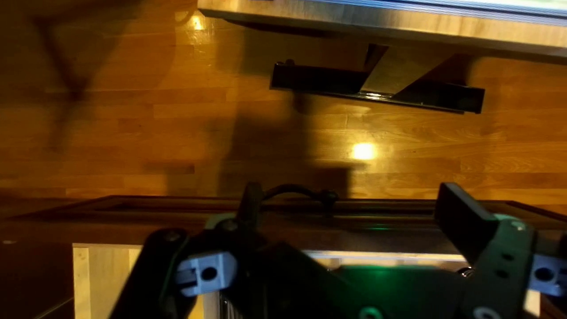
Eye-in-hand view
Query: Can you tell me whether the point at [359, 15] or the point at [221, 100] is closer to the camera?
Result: the point at [359, 15]
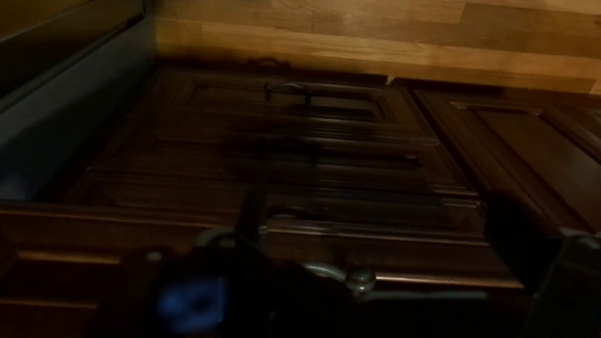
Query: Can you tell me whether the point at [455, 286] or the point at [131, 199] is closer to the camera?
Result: the point at [455, 286]
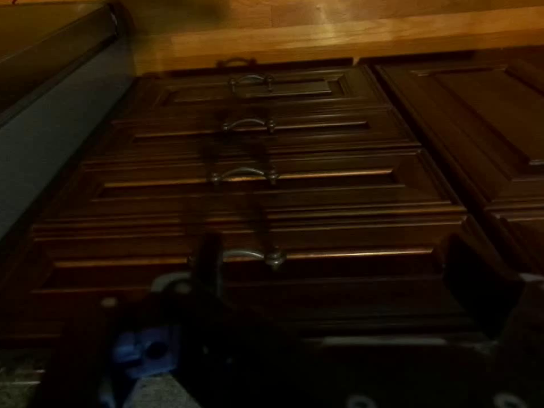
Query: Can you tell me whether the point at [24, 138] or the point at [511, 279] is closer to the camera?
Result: the point at [511, 279]
